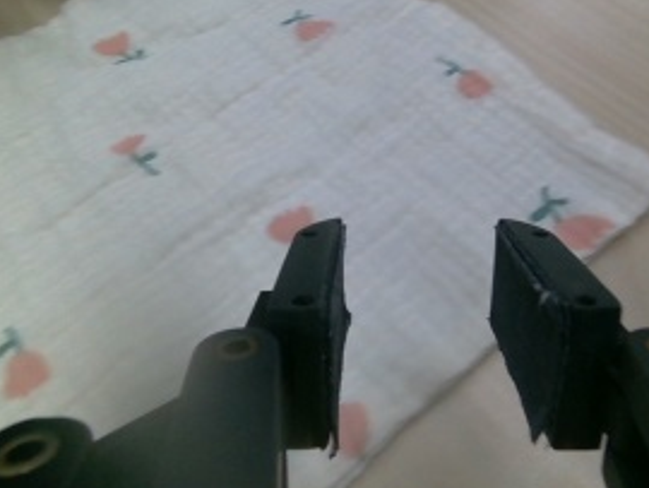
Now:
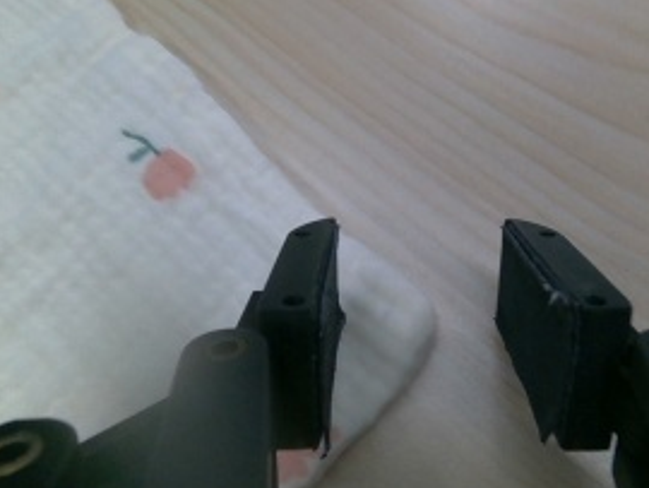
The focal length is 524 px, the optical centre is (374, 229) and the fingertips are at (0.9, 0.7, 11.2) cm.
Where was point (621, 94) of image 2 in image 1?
out of view
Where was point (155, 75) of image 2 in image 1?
[452, 27]
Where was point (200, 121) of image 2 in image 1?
[492, 56]
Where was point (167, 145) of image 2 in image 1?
[471, 67]
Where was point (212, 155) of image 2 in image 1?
[504, 75]
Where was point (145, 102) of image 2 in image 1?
[448, 42]
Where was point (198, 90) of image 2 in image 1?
[486, 38]
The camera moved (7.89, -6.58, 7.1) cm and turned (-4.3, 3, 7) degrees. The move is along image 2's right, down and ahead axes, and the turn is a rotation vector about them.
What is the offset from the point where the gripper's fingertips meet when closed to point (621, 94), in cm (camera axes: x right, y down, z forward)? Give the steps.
In image 1: out of view, so can't triangulate
Estimated depth ≈ 13.9 cm
Right of the camera = (x - centre x) * depth / focal length = (621 - 374) * 13.9 / 524 = 6.6 cm
Down from the camera = (y - centre y) * depth / focal length = (94 - 229) * 13.9 / 524 = -3.6 cm
From the fingertips = (right, down, depth) - fingertips = (6.6, -3.6, 13.9) - (0.9, 0.7, 11.2) = (5.7, -4.3, 2.7) cm
Between the fingers? no
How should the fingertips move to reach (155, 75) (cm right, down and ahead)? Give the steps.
In image 1: (452, 27)
Lens distortion: small
With the camera's turn undone = (452, 27) rotated by (4.3, -3, -7) degrees = (398, -25)
Parallax in x = 398 - 155 = 243 px
Pixels from centre = 398 - 374 = 24 px
Depth = (focal length * move right - pixels from centre * move ahead) / parallax = (524 * 7.89 - 24 * 7.1) / 243 = (4134.36 - 170.4) / 243 = 3963.96 / 243 = 16.3 cm
Right of the camera = (x - centre x) * depth / focal length = (155 - 374) * 16.3 / 524 = -6.8 cm
Down from the camera = (y - centre y) * depth / focal length = (75 - 229) * 16.3 / 524 = -4.8 cm
From the fingertips = (right, down, depth) - fingertips = (-6.8, -4.8, 16.3) - (0.9, 0.7, 11.2) = (-7.7, -5.5, 5.1) cm
Between the fingers? no
